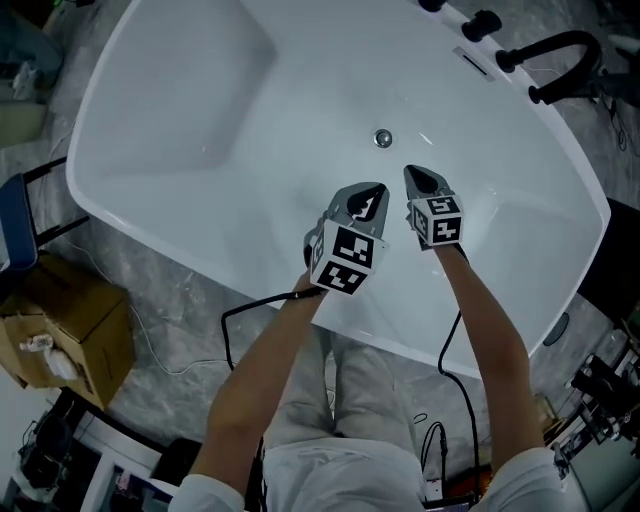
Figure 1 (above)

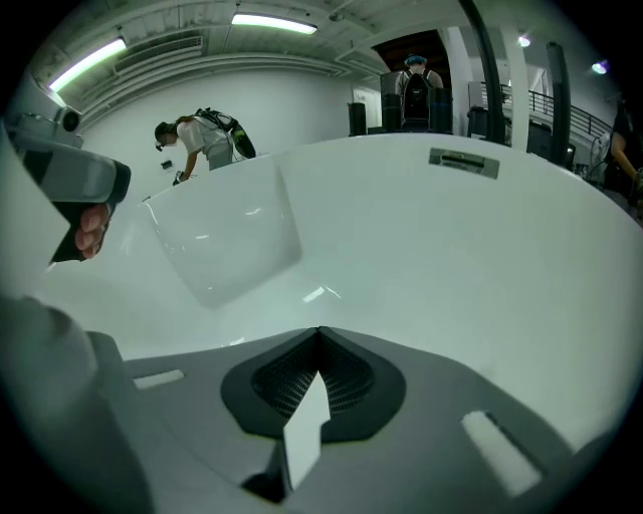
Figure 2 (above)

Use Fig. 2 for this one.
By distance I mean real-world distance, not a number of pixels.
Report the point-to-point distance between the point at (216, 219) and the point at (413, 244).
70.3 cm
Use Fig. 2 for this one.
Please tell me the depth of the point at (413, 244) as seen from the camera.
30.6 cm
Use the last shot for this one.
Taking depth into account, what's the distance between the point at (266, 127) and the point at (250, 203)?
295.6 cm
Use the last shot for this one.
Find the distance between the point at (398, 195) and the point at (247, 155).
184.0 cm
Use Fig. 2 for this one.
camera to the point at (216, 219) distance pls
56.2 cm
